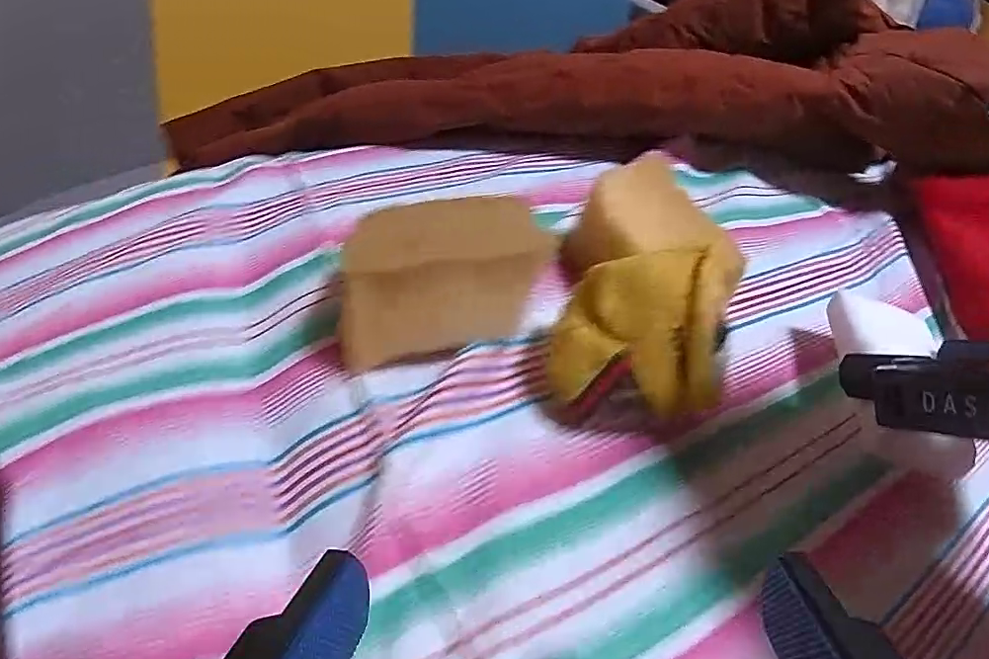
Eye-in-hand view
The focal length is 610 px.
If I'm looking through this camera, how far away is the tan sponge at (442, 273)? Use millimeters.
about 215 mm

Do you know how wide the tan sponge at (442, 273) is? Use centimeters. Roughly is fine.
about 8 cm

